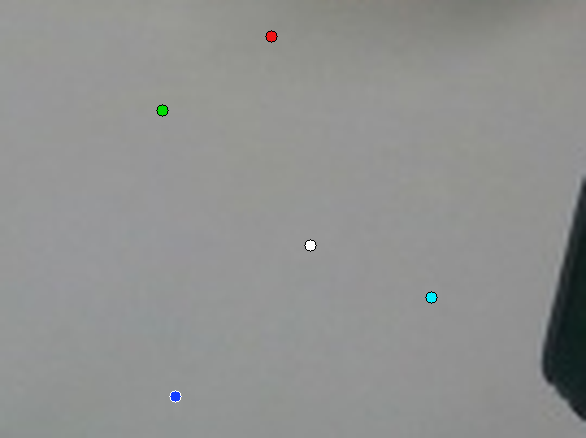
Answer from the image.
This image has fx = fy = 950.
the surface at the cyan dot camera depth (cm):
22.8
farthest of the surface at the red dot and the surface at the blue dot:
surface at the red dot
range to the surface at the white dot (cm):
24.0
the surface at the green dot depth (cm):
28.9
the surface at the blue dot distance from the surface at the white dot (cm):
6.0
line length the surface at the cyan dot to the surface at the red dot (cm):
13.5
